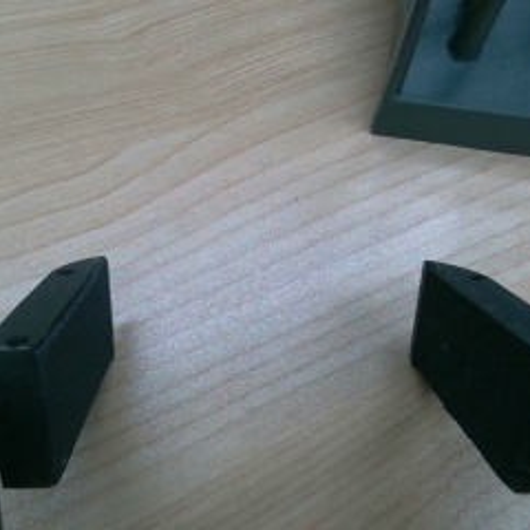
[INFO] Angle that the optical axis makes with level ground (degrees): 61 degrees
